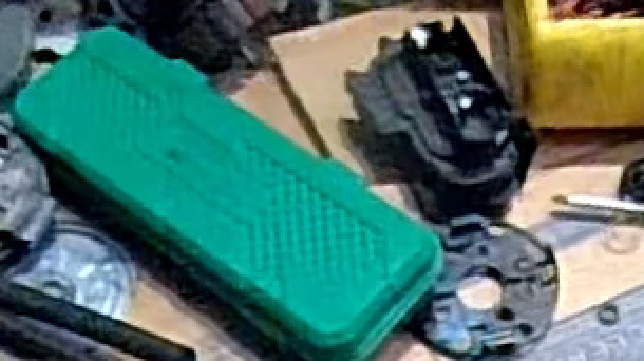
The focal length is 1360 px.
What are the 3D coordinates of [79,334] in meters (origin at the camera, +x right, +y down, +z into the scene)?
(-0.143, 0.091, 0.815)

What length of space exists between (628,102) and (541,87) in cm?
5.4

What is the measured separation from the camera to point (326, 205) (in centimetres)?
79.7

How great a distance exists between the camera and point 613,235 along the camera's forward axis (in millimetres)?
835

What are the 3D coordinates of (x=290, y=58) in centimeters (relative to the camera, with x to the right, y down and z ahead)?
(-2.1, -8.3, 94.0)

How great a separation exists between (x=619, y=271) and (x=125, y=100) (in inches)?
12.80

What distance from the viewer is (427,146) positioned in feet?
2.74

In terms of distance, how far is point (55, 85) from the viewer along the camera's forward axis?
0.89 metres

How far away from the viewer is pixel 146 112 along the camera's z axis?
2.827ft

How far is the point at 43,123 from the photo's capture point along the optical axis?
0.87 meters

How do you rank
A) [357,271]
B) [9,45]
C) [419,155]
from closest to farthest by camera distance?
[357,271] → [419,155] → [9,45]

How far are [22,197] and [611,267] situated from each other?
0.37 m

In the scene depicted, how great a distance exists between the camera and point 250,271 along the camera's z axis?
77.3 centimetres

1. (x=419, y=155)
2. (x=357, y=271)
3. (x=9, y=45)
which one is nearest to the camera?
(x=357, y=271)

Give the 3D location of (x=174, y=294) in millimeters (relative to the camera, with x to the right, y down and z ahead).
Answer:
(-90, 70, 841)

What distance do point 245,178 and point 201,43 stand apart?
163mm

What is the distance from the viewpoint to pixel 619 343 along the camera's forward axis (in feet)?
2.60

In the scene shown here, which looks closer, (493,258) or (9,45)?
(493,258)

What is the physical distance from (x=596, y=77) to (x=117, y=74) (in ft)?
0.99

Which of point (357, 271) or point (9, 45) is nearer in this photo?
point (357, 271)

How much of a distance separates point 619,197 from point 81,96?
0.34 metres

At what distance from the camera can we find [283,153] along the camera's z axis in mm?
831
